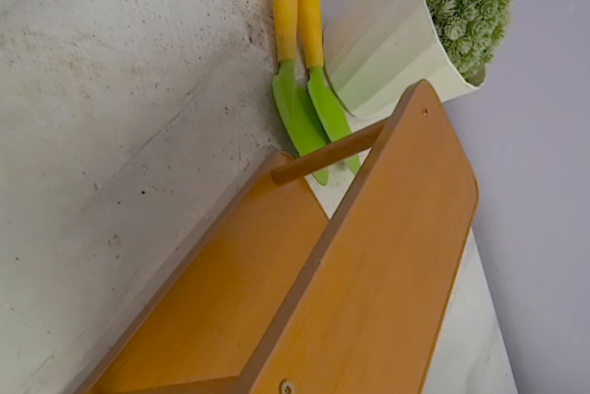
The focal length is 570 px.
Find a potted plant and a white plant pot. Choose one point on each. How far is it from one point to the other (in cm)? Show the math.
Potted plant: at (426, 21), depth ≈ 48.7 cm
White plant pot: at (382, 45), depth ≈ 52.2 cm
Offset across the image ≈ 3.2 cm
Depth offset = 52.2 - 48.7 = 3.5 cm
Straight-line distance = √(offset across the image² + depth offset²) = √(3.2² + 3.5²) = 4.7 cm
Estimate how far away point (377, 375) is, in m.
0.269
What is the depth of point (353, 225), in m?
0.281
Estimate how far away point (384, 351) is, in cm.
27.8
